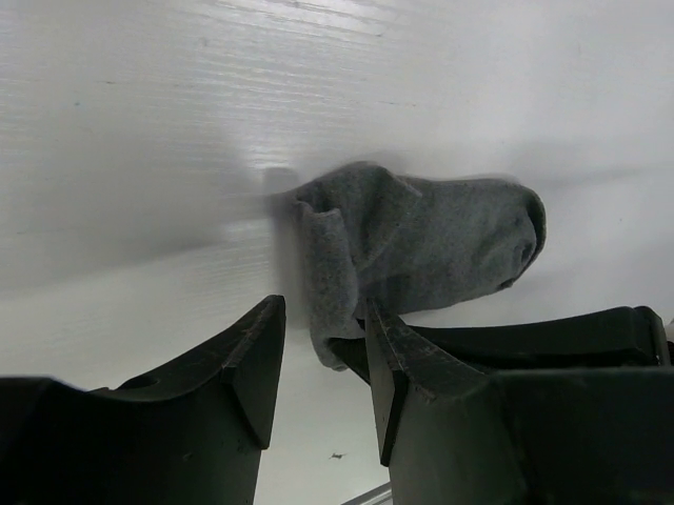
**How far is the grey sock displaced sideways from the gripper fingers (cm)?**
right 4.3 centimetres

**Is the grey sock still farther away than 3 centimetres along the line the tool tip is pointing?**
yes

